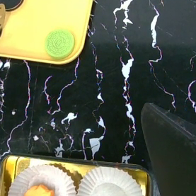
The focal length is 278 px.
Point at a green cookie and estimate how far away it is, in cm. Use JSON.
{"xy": [60, 42], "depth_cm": 39.6}
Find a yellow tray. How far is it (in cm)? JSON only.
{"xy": [41, 15], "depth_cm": 42.2}
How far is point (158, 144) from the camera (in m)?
0.12
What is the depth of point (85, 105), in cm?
37.4
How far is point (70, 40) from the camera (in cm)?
39.2
